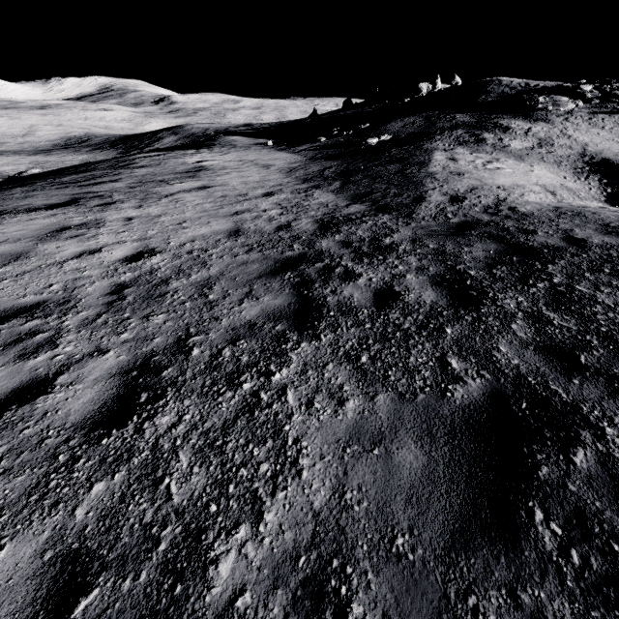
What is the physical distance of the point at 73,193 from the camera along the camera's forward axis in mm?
10164

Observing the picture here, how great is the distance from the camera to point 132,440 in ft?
8.08

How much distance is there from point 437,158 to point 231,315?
13.2m

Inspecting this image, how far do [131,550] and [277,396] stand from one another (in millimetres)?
1393

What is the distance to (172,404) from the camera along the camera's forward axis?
2.77m

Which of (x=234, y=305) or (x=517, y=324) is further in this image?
(x=234, y=305)

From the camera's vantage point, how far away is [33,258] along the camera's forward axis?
19.0 feet

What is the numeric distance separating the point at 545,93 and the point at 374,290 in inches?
1304

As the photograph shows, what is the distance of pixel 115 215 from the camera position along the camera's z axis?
836 cm

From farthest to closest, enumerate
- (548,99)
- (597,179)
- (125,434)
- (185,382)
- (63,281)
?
1. (548,99)
2. (597,179)
3. (63,281)
4. (185,382)
5. (125,434)

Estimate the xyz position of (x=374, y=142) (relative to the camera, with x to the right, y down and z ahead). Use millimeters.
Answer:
(4436, -11337, 21031)

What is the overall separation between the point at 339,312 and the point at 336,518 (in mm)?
2443

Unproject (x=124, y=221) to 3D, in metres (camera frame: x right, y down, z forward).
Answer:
(-4.77, -2.28, 7.96)

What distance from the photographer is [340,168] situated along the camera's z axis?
14.6m

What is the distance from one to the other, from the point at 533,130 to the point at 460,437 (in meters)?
24.3

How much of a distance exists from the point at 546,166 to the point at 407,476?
1708 centimetres

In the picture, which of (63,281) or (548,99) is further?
(548,99)

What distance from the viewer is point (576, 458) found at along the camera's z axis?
6.94 feet

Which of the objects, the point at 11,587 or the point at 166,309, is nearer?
the point at 11,587

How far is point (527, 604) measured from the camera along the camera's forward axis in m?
1.51

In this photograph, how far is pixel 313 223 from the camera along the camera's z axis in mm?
7699

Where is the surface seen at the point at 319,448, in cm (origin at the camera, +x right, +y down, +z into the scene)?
(8, 104, 232)

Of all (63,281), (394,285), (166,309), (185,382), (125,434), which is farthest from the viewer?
(63,281)
